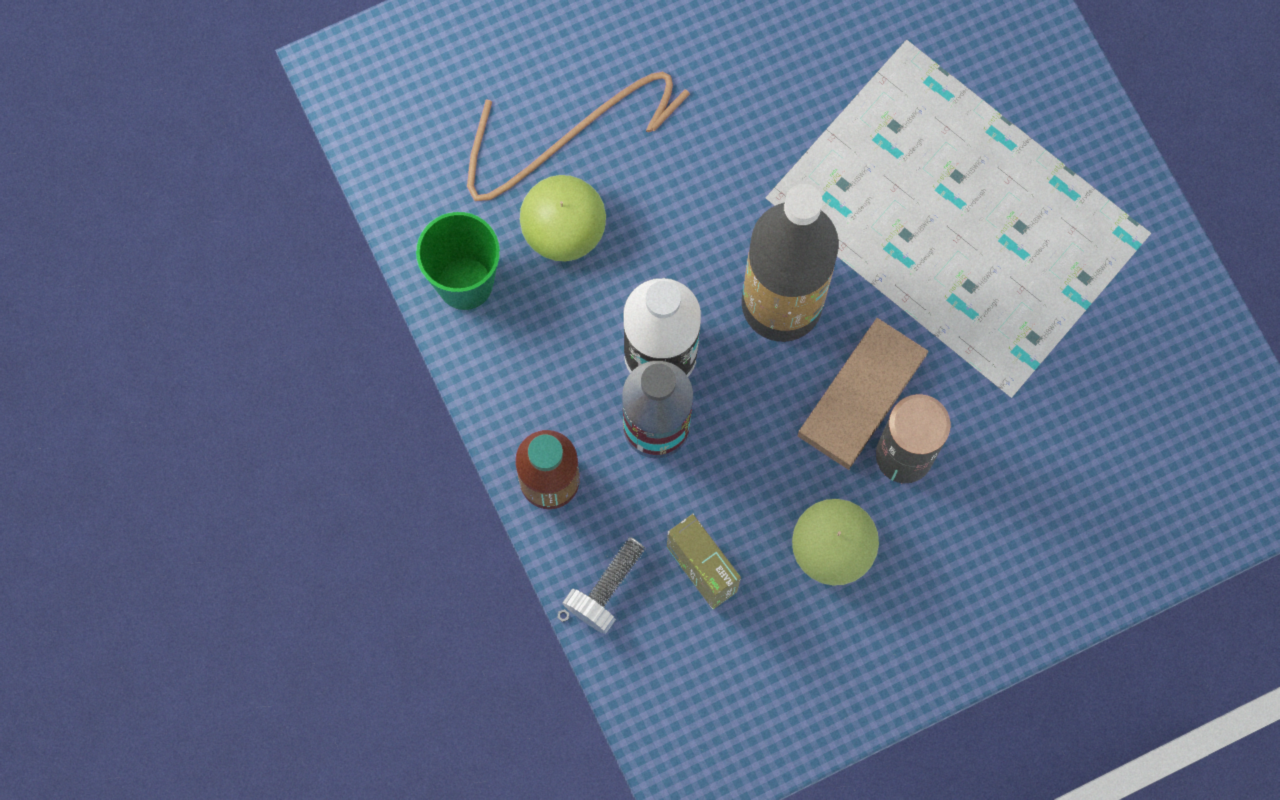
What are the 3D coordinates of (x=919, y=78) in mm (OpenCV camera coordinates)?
(267, -307, 2384)

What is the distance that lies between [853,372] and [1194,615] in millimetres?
1082

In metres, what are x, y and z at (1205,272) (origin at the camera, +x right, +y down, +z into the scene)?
(0.530, -0.119, 2.340)

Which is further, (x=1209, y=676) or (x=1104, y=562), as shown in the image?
(x=1209, y=676)

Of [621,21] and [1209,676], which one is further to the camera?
[1209,676]

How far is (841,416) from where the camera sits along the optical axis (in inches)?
89.89

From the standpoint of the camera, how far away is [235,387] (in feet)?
10.70

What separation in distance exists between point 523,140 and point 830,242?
379mm

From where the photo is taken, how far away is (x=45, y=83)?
3361 mm

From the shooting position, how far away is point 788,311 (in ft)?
7.29

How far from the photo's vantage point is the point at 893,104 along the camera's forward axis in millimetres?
2378

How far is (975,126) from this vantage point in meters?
2.37

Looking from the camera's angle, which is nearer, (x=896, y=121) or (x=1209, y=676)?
(x=896, y=121)

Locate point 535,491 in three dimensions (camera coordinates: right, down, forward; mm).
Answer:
(-93, 81, 2214)

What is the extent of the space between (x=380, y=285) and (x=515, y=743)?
63.0 cm

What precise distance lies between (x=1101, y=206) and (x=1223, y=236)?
1.02 meters

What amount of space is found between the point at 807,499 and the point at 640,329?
0.801 feet

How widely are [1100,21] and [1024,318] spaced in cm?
117.7

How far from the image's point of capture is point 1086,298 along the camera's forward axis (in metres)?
2.33

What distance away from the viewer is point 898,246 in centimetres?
234.4

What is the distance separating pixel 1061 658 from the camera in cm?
225.4
